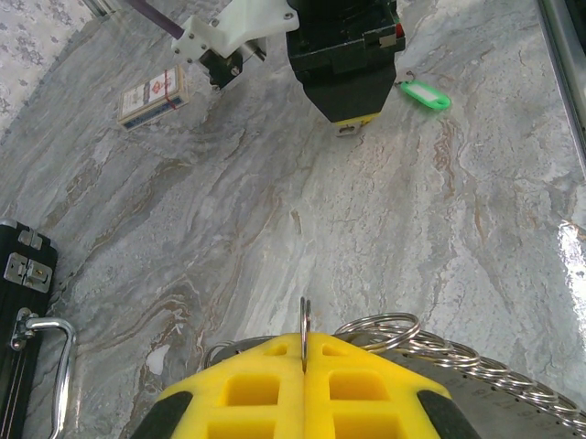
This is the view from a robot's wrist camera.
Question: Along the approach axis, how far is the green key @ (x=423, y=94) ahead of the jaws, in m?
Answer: About 0.246 metres.

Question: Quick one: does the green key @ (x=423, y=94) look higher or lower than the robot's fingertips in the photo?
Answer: The green key @ (x=423, y=94) is higher in the photo.

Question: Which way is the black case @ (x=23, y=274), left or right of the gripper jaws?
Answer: Should be left.

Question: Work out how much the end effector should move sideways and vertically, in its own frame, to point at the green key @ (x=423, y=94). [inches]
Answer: Move the gripper 4.0 inches to the right and 1.5 inches up.

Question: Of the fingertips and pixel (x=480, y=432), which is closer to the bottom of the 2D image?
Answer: Pixel (x=480, y=432) is closer to the bottom edge than the fingertips.

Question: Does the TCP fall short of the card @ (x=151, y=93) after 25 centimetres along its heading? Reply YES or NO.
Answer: YES

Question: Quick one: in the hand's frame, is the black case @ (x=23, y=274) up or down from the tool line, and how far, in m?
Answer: You'd move 0.106 metres down.

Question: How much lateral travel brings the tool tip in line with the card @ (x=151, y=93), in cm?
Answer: Close to 18.1 centimetres to the left.

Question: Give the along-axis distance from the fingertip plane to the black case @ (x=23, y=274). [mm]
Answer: I'd say 189 millimetres.

